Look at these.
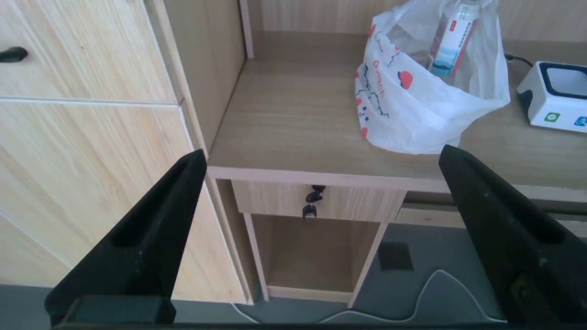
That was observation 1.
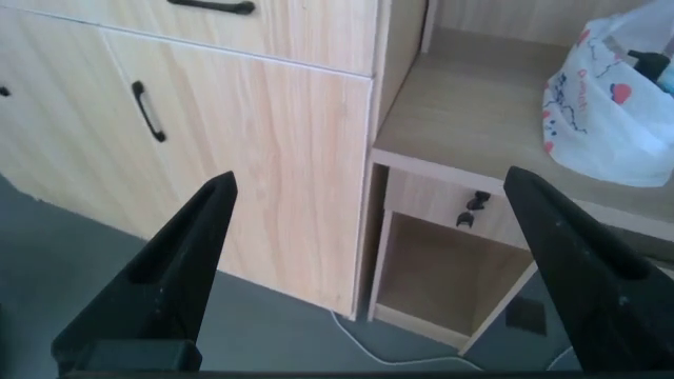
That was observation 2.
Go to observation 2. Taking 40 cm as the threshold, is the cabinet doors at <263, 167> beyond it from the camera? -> yes
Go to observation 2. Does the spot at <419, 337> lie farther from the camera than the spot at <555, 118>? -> yes
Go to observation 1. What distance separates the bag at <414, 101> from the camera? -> Around 41.3 cm.
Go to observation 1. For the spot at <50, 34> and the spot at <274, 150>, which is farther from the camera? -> It would be the spot at <274, 150>.
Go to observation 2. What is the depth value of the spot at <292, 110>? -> It's about 50.5 cm away.
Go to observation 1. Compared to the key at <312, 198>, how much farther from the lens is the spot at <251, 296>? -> About 42.2 cm further away.
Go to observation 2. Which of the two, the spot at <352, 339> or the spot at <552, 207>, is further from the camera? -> The spot at <352, 339> is farther.
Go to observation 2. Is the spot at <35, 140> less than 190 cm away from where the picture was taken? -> yes
